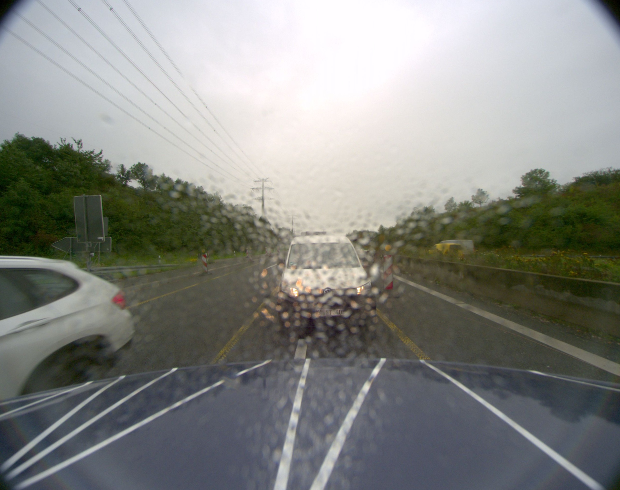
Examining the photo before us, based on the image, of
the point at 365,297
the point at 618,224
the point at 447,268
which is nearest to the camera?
the point at 365,297

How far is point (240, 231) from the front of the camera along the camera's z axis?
169 ft

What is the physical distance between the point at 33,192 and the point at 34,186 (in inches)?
189

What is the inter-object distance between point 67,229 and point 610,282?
36.5m

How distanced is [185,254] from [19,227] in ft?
47.8

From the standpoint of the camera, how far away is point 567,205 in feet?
146

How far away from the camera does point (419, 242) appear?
6539 cm

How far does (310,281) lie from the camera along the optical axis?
4031 mm

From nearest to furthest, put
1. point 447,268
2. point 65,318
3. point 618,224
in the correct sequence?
1. point 65,318
2. point 447,268
3. point 618,224

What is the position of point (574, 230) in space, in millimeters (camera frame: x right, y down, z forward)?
(43717, -2347, 37188)

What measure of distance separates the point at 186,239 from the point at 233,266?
58.7ft

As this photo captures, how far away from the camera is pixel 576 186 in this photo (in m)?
48.5

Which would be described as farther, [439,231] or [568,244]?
[439,231]

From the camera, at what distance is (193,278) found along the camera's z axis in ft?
39.8

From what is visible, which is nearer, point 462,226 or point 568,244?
point 568,244

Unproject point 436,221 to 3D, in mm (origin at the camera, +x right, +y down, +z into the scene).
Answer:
(39404, -7102, 69786)

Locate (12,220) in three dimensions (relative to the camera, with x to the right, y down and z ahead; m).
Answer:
(-27.40, -2.21, 20.23)

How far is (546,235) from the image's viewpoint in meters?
38.9

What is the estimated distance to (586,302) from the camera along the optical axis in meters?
3.75

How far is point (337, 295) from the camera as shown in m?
3.58

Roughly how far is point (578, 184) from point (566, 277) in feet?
269

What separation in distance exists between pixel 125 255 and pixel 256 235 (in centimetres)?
3619

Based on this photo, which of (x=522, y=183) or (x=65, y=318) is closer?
(x=65, y=318)
